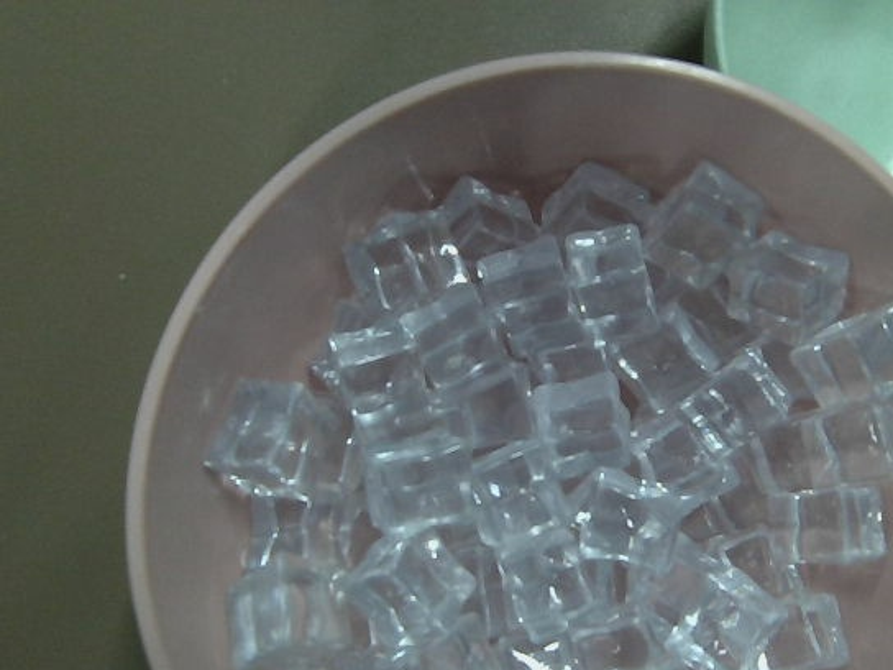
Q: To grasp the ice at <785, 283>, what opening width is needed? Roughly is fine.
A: The ice at <785, 283>: about 3 cm.
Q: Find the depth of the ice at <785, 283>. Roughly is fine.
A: Roughly 20 cm from the viewpoint.
